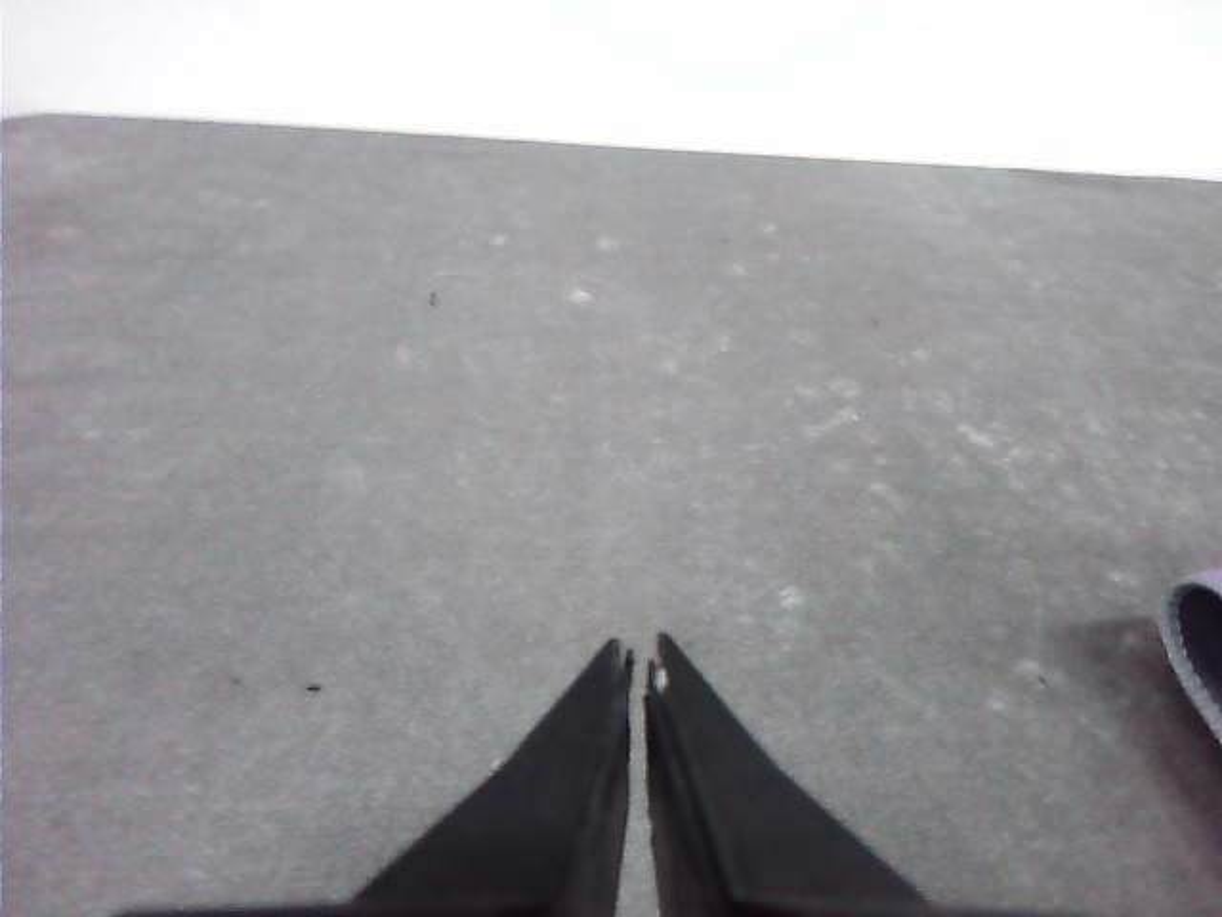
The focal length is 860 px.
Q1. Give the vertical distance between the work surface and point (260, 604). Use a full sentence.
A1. Point (260, 604) is 0.0 cm above the work surface.

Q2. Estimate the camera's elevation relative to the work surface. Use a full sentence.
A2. The camera is 20.9 cm above the work surface.

